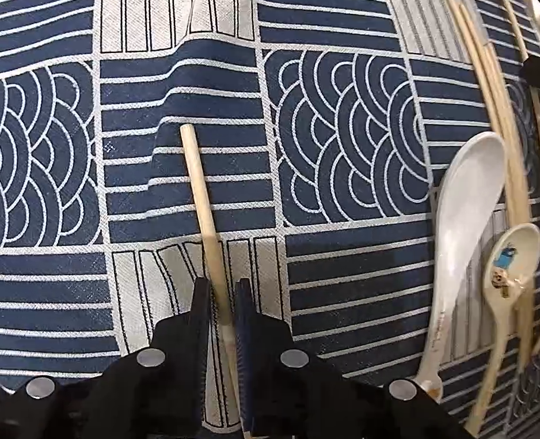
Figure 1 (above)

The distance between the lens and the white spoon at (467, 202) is 135 mm.
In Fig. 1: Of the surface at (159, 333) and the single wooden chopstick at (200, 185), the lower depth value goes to the surface at (159, 333).
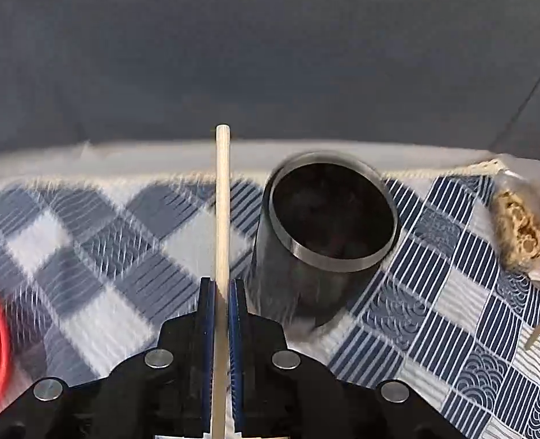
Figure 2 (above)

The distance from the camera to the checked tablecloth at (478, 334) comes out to 381 mm.
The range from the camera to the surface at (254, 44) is 361 mm.
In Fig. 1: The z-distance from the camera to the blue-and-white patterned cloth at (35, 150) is 113 mm.
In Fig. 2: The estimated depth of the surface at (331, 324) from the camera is 368 mm.
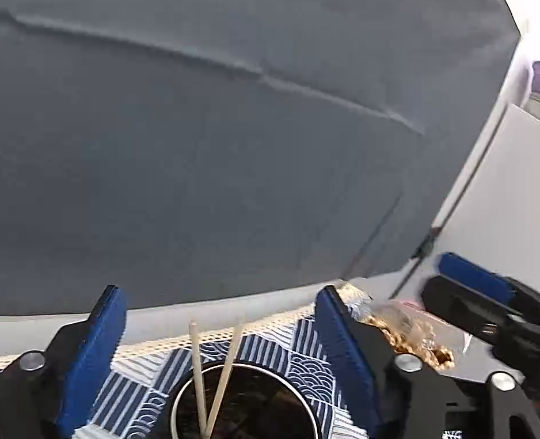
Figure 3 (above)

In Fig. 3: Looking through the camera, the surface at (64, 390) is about 68 mm away.
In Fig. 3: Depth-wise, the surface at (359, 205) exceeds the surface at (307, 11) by 244 mm.
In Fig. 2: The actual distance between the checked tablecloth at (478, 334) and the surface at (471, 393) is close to 79 mm.
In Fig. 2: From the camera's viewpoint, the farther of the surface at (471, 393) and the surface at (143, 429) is the surface at (471, 393).
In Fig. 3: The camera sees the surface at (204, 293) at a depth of 461 mm.
